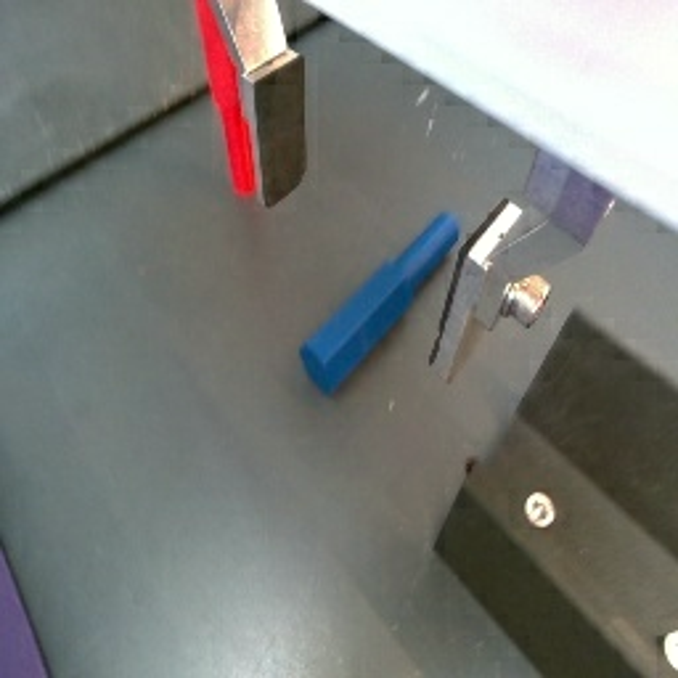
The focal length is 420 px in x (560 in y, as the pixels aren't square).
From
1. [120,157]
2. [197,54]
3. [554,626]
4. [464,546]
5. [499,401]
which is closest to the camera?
[554,626]

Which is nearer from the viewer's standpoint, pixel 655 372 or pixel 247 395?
pixel 655 372

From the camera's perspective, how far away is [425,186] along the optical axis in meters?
0.26

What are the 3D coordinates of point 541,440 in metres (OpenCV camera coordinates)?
(0.088, 0.031, 0.172)

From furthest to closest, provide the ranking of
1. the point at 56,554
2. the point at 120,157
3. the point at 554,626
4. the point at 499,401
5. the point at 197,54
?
the point at 197,54 > the point at 120,157 > the point at 499,401 > the point at 56,554 > the point at 554,626

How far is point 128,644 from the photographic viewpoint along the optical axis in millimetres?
146

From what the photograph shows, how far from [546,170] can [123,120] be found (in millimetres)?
278

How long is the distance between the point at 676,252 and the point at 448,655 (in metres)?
0.21

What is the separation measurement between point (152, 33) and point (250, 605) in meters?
0.28

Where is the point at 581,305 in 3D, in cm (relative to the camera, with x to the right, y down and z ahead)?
(13.0, -1.4, 21.4)

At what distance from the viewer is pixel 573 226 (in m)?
0.09

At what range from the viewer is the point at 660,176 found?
59mm

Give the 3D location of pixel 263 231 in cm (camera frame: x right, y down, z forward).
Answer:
(-3.9, -4.8, 24.2)

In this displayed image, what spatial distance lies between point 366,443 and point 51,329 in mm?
166

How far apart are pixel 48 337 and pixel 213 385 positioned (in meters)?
0.09

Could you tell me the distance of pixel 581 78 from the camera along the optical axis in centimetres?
6.1

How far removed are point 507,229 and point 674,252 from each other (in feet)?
0.63

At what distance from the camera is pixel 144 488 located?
0.17 m

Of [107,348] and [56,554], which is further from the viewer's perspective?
[107,348]

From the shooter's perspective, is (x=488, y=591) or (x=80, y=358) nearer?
(x=488, y=591)

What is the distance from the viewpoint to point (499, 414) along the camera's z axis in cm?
18.6

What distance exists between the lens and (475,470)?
0.12 m

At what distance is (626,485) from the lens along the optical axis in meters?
0.16
